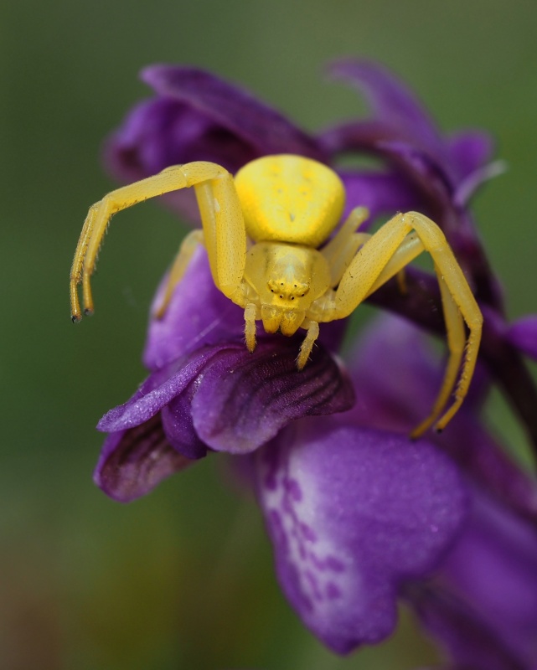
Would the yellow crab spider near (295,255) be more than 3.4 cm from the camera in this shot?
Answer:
Yes
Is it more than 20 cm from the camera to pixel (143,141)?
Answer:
No
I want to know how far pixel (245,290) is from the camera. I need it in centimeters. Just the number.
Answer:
7.7
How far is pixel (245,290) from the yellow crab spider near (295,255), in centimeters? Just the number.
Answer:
0.3
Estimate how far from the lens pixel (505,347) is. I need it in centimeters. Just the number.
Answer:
7.9
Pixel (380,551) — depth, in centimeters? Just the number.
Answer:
7.4
